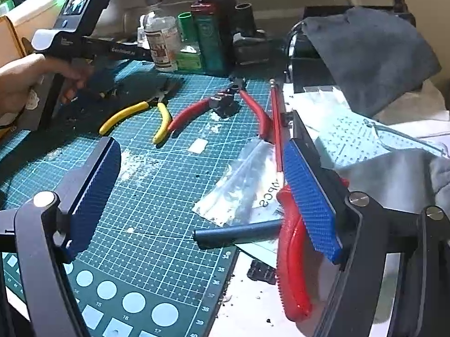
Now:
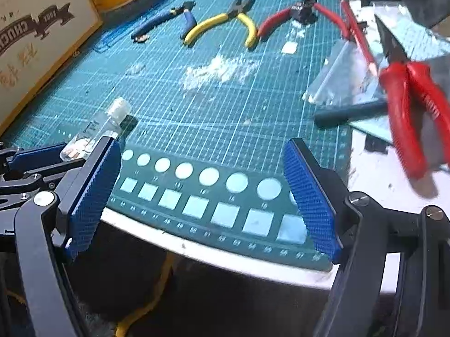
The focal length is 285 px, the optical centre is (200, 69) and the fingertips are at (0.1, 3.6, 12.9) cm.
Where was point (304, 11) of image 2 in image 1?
[223, 102]
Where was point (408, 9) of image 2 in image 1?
[345, 96]
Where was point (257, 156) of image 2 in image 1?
[130, 268]
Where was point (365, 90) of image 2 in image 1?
[266, 205]
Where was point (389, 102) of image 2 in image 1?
[283, 225]
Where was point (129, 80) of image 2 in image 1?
[45, 166]
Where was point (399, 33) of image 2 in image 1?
[329, 127]
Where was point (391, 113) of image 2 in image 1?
[281, 240]
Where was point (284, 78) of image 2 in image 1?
[181, 183]
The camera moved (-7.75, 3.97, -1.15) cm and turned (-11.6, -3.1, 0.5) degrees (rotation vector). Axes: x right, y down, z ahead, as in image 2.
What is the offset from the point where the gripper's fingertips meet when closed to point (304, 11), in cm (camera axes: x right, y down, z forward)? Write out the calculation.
Match in image 1: (223, 102)
Lens distortion: too large to triangulate
Depth by eye: about 30.0 cm
Right of the camera: about 11.6 cm
Down from the camera: about -6.5 cm
Offset = (right, down, depth) - fingertips = (11.6, -6.5, 30.0) - (0.1, 3.6, 12.9) = (11.5, -10.1, 17.1) cm
Between the fingers? no
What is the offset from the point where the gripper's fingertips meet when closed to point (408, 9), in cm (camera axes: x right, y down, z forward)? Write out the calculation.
Match in image 1: (345, 96)
Lens distortion: too large to triangulate
Depth by eye: about 24.0 cm
Right of the camera: about 22.3 cm
Down from the camera: about -6.4 cm
Offset = (right, down, depth) - fingertips = (22.3, -6.4, 24.0) - (0.1, 3.6, 12.9) = (22.2, -10.0, 11.1) cm
Between the fingers? no
